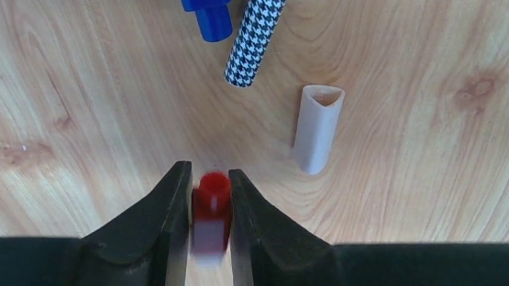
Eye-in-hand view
The side offset from the fingertips to the red cap located at <212, 215> works out to 2 mm right.
